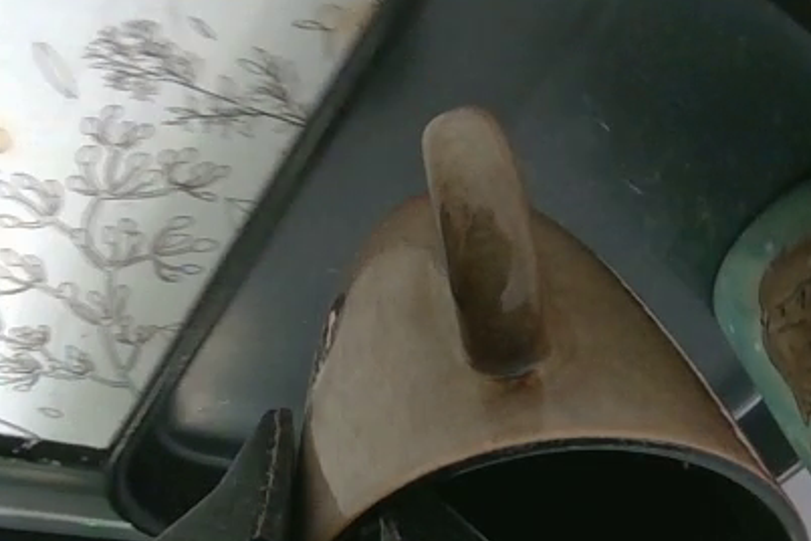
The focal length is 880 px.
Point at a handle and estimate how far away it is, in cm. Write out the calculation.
Pixel: (481, 206)
Opposite edges: (458, 109), (518, 376)
Size in pixels = sqrt((518 - 458)**2 + (376 - 109)**2) = 274 px
Real size ~ 3.4 cm
Distance from the camera = focal length * real size / size in pixels = 880 * 3.4 / 274 = 10.9 cm
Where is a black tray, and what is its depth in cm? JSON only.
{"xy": [569, 17], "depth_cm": 20.1}
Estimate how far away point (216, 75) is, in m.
0.19
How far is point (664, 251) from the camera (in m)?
0.26
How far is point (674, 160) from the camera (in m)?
0.24
